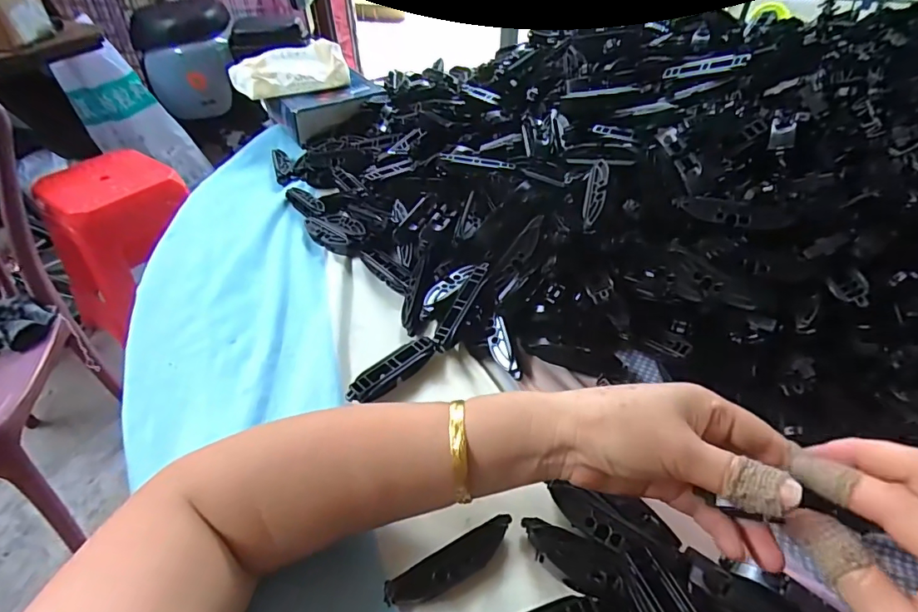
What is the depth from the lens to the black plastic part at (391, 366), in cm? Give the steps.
Edges: (347, 400), (435, 342)
Actual size parallel to the image plane: about 8.1 cm
Size in the image = sqrt((435 - 347)^2 + (400 - 342)^2) = 105 px
Focal length: about 500 px
Depth = focal length * actual size / size in the image = 500 * 8.1 / 105 = 38.6 cm
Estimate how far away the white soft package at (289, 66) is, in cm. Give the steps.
Edges: (230, 80), (345, 60)
Actual size parallel to the image plane: about 16.2 cm
Size in the image = sqrt((345 - 230)^2 + (80 - 60)^2) = 117 px
Depth = focal length * actual size / size in the image = 500 * 16.2 / 117 = 69.2 cm
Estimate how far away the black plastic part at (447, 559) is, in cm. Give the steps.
Edges: (384, 599), (511, 521)
Actual size parallel to the image plane: about 8.4 cm
Size in the image = sqrt((511 - 384)^2 + (599 - 521)^2) = 149 px
Depth = focal length * actual size / size in the image = 500 * 8.4 / 149 = 28.2 cm
